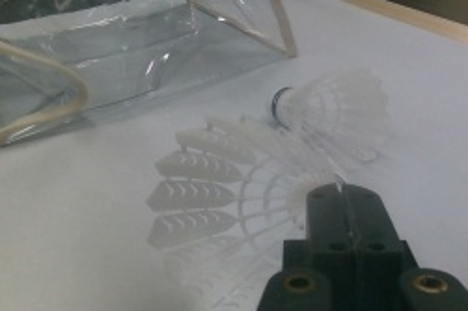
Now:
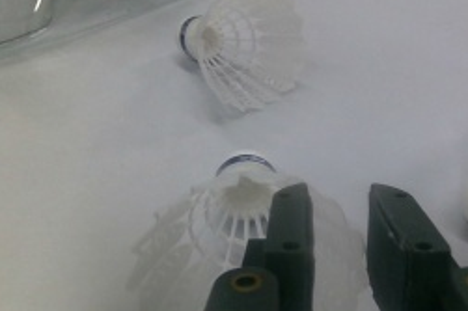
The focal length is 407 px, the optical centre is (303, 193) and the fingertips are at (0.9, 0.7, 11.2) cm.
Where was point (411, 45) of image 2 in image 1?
out of view
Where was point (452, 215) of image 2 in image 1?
out of view
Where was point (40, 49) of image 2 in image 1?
[145, 107]
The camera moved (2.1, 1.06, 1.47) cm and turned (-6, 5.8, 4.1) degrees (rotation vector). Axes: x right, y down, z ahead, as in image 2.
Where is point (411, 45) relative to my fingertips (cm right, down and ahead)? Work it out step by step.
Same point in image 1: out of view, so can't triangulate
Depth by eye ~ 26.8 cm
Right of the camera = (x - centre x) * depth / focal length = (411 - 303) * 26.8 / 407 = 7.1 cm
Down from the camera = (y - centre y) * depth / focal length = (45 - 193) * 26.8 / 407 = -9.7 cm
From the fingertips = (right, down, depth) - fingertips = (7.1, -9.7, 26.8) - (0.9, 0.7, 11.2) = (6.2, -10.4, 15.6) cm
Between the fingers? no
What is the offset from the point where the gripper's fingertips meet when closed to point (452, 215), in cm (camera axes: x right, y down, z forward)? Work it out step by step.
Same point in image 1: out of view, so can't triangulate
Depth by eye ~ 16.9 cm
Right of the camera = (x - centre x) * depth / focal length = (452 - 303) * 16.9 / 407 = 6.2 cm
Down from the camera = (y - centre y) * depth / focal length = (215 - 193) * 16.9 / 407 = 0.9 cm
From the fingertips = (right, down, depth) - fingertips = (6.2, 0.9, 16.9) - (0.9, 0.7, 11.2) = (5.3, 0.2, 5.7) cm
Between the fingers? no
